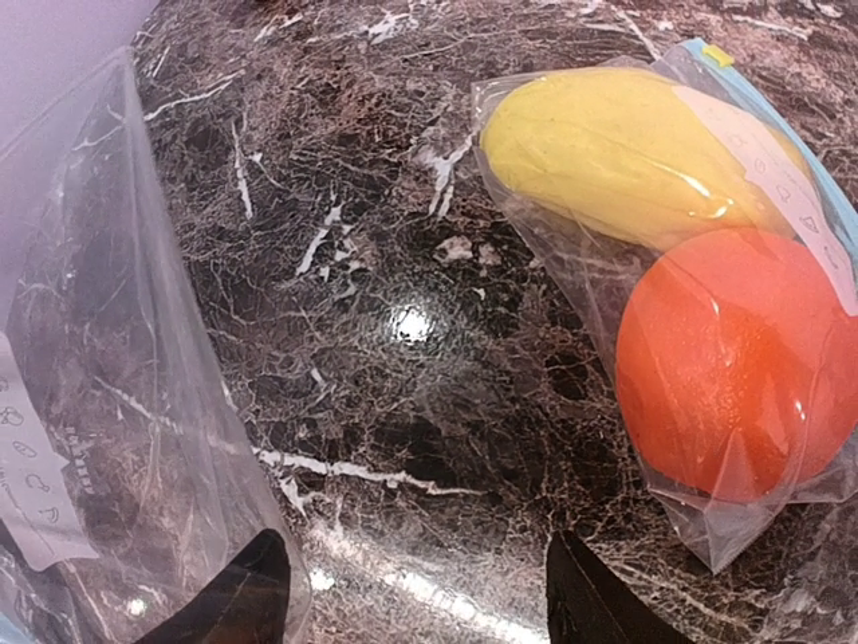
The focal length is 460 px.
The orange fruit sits 8.2 cm from the camera.
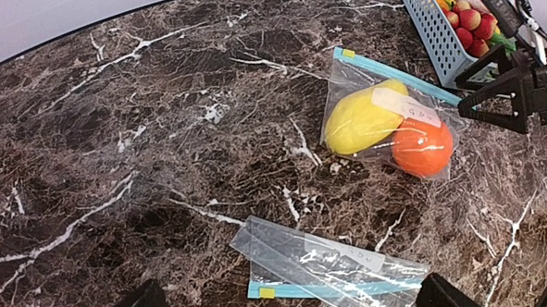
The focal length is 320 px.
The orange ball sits 33.7 cm from the camera.
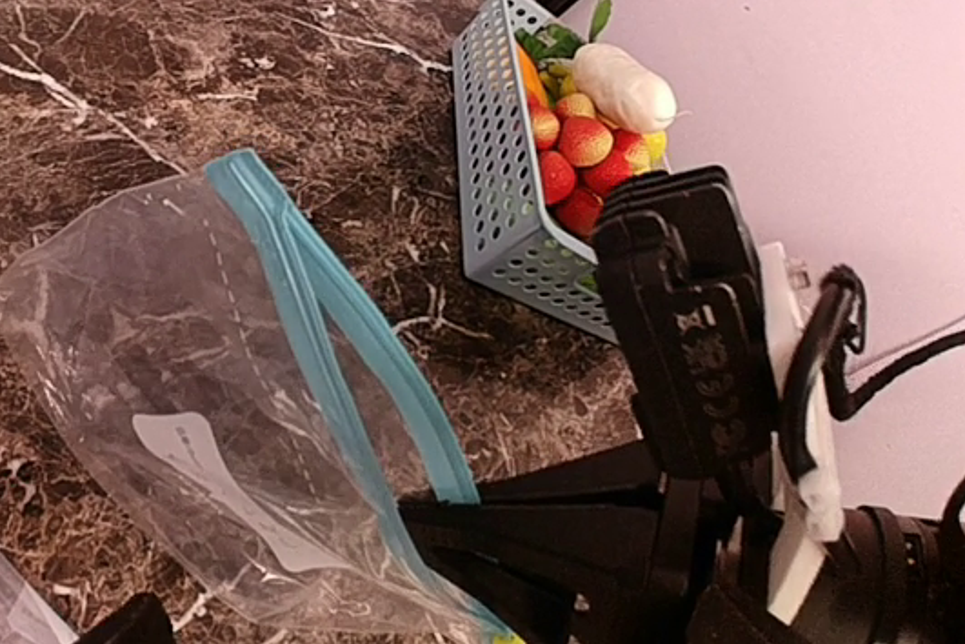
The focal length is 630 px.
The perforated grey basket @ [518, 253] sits 39.2 cm from the camera.
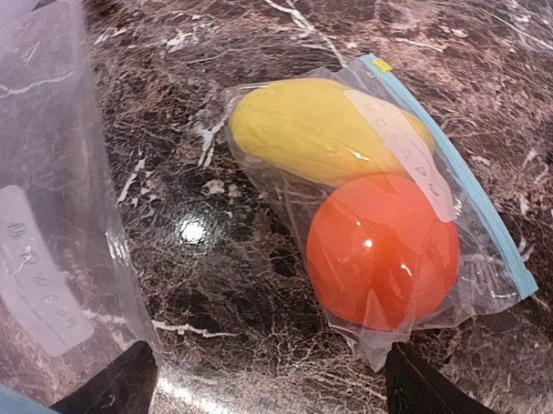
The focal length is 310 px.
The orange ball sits 11.1 cm from the camera.
